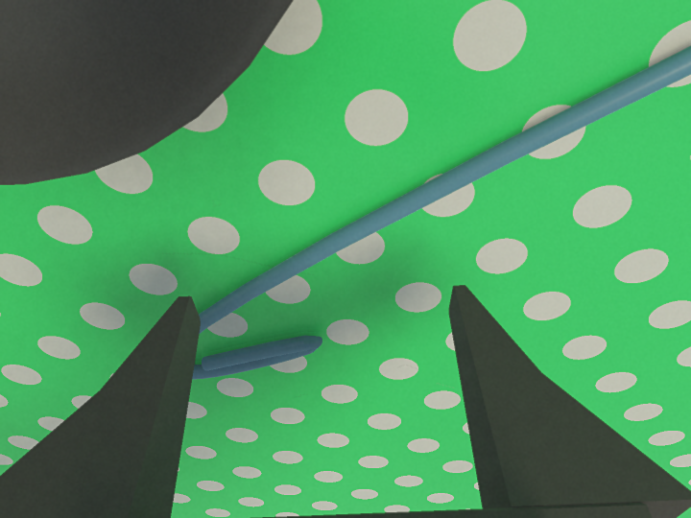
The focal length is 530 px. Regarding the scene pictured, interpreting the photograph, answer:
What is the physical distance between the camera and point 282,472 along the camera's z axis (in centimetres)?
25.6

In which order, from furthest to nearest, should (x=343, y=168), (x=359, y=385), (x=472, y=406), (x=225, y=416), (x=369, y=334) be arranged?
(x=225, y=416), (x=359, y=385), (x=369, y=334), (x=343, y=168), (x=472, y=406)

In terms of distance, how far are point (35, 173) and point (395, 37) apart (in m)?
0.076

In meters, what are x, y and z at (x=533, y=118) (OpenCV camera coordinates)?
(0.041, -0.031, 0.115)

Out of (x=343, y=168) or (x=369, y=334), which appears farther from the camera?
(x=369, y=334)

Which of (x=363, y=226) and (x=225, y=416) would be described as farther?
(x=225, y=416)

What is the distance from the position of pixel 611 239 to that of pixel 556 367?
0.062 metres

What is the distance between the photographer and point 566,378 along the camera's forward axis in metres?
0.190

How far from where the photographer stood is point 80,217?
5.49 inches

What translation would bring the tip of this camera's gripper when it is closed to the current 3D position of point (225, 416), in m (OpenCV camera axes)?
(-0.045, 0.056, 0.104)

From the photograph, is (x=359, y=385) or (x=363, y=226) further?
(x=359, y=385)

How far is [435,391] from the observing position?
19.9 cm

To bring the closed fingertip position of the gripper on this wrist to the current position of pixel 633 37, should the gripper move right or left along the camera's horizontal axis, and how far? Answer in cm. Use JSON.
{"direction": "right", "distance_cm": 6.1}

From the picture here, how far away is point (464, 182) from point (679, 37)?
0.049 m

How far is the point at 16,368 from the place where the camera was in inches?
7.64

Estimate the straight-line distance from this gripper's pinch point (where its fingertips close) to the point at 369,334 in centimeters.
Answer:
6.4

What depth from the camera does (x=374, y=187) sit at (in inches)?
5.12

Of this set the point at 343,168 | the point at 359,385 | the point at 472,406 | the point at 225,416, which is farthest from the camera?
the point at 225,416

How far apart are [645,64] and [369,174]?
0.061m

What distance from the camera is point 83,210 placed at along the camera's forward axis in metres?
0.138

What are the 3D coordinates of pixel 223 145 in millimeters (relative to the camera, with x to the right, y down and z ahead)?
(-28, -26, 122)

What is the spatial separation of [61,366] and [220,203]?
0.106m

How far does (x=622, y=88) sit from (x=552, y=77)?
0.014 m

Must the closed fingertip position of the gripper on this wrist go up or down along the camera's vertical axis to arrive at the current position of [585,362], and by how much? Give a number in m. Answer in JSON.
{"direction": "down", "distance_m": 0.026}

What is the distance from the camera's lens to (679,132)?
11.7 centimetres

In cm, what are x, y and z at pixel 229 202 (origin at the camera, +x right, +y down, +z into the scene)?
(-3.0, -1.4, 13.5)

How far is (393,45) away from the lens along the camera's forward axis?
0.343ft
